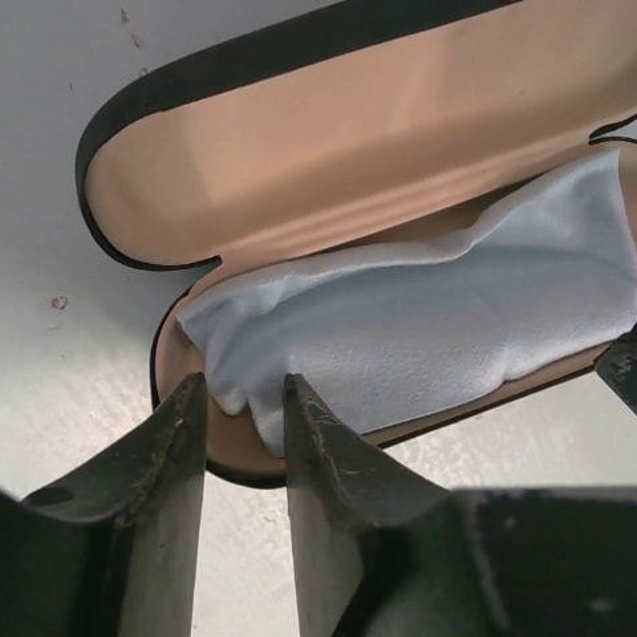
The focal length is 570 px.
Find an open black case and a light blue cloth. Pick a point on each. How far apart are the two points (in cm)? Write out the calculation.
Open black case: at (348, 146), depth ≈ 14.6 cm
Light blue cloth: at (454, 319), depth ≈ 15.4 cm
Offset in the image plane ≈ 5.4 cm
Depth offset = 15.4 − 14.6 = 0.8 cm
Total distance = √(offset in the image plane² + depth offset²) = √(5.4² + 0.8²) = 5.5 cm
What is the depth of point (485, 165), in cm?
15.7
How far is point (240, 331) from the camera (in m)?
0.15
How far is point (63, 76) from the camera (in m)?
0.13
